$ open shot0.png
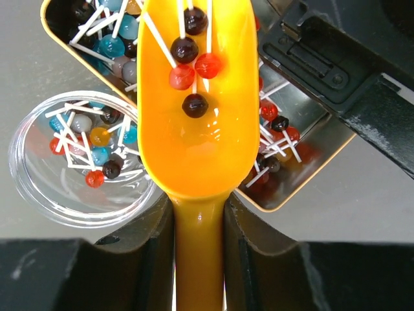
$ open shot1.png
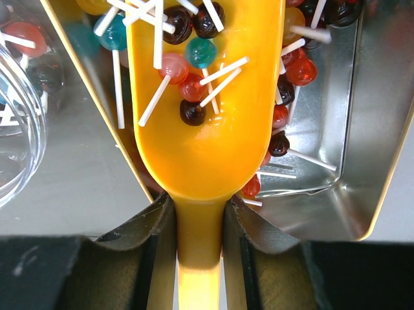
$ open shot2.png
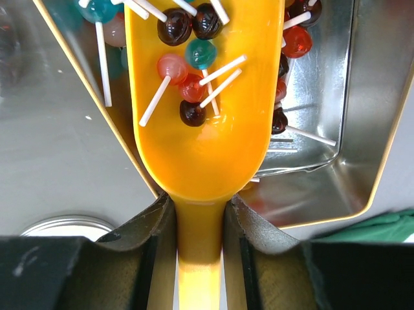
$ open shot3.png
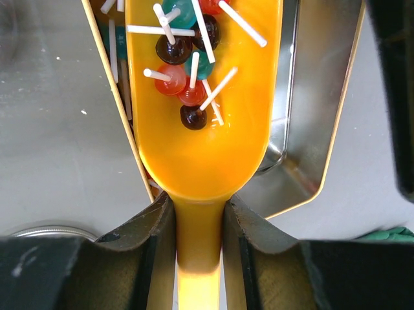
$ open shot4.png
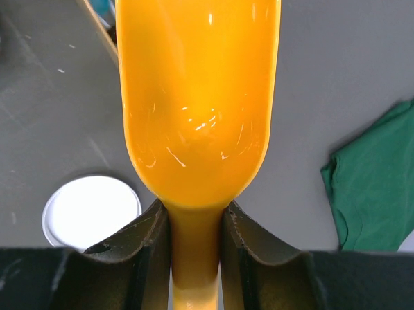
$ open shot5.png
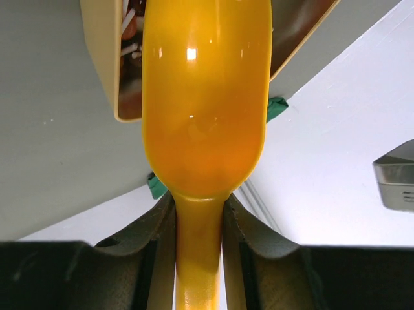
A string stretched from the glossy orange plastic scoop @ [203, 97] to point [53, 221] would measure 45.8cm.
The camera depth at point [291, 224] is 67.0cm.
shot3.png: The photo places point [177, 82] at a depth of 11.7cm.
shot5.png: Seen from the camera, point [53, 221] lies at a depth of 44.6cm.
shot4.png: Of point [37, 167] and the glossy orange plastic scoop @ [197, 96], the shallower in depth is the glossy orange plastic scoop @ [197, 96].
